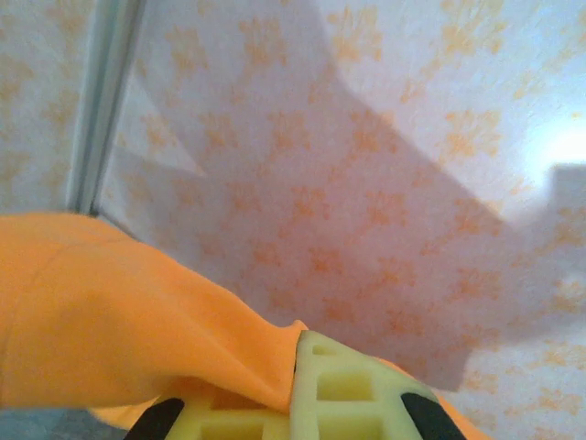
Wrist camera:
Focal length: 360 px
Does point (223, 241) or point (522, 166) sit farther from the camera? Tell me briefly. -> Point (223, 241) is further away.
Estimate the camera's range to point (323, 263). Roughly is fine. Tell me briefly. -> Depth: 0.50 m.
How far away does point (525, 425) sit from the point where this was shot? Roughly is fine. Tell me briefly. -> Looks like 0.53 m.
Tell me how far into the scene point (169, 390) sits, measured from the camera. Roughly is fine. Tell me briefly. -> I'd estimate 0.07 m.
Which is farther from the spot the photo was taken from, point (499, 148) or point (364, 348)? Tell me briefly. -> Point (364, 348) is further away.
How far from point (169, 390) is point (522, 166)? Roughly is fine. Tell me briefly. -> I'd say 0.37 m.
